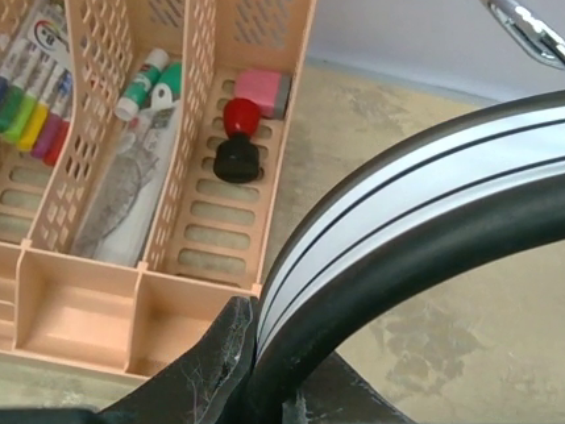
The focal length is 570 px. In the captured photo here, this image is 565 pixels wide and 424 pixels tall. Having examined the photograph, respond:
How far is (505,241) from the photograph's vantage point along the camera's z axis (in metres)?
0.070

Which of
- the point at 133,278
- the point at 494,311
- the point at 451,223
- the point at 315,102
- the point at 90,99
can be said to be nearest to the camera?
the point at 451,223

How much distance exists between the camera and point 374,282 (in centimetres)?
7.6

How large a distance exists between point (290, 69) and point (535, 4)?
236mm

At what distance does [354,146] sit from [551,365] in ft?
0.891

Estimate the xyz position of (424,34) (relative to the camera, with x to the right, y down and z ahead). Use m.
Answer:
(0.145, -0.180, 0.570)

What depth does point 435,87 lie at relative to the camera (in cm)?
61.8

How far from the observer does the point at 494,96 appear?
621 mm

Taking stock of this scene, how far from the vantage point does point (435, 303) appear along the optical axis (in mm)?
502

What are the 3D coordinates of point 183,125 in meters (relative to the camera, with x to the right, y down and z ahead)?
(-0.077, -0.068, 0.451)

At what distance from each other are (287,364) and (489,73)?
0.589 m

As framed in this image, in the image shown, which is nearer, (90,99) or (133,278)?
(133,278)

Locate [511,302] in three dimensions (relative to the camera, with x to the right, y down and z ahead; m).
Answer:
(0.212, 0.083, 0.512)

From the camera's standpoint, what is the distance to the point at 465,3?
528 mm

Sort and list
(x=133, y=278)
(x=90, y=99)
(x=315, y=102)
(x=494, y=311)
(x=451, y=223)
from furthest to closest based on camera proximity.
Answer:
(x=315, y=102) → (x=494, y=311) → (x=90, y=99) → (x=133, y=278) → (x=451, y=223)

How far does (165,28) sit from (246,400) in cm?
50.9

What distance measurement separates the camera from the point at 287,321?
0.085m

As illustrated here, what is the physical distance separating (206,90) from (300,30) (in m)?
0.104

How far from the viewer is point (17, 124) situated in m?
0.458

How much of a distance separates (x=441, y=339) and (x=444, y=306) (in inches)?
1.21

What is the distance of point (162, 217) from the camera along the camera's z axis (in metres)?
0.441

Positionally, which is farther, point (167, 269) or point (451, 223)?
point (167, 269)

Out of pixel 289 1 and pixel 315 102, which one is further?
pixel 315 102
